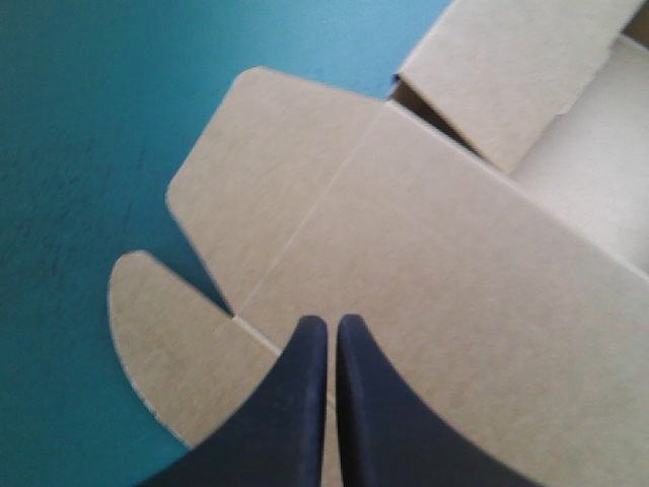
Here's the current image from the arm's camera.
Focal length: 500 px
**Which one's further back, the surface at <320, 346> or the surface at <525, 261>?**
the surface at <525, 261>

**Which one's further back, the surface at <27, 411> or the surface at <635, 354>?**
the surface at <27, 411>

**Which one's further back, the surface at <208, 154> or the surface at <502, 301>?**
the surface at <208, 154>

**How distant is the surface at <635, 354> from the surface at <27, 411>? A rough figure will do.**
about 42 cm

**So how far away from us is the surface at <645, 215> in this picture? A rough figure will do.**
about 37 cm

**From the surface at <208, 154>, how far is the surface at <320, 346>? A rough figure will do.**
about 27 cm

